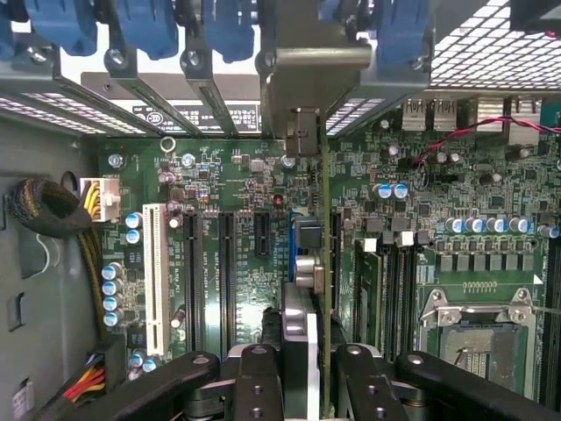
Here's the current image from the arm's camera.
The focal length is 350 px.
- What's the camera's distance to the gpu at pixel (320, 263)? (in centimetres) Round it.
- 13 centimetres
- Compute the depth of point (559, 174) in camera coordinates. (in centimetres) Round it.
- 21 centimetres
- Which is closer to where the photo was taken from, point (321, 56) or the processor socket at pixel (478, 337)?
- point (321, 56)
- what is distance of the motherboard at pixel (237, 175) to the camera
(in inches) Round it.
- 8 inches
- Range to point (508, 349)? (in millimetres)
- 216 millimetres
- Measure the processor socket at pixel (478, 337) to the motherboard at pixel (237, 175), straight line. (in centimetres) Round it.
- 18 centimetres
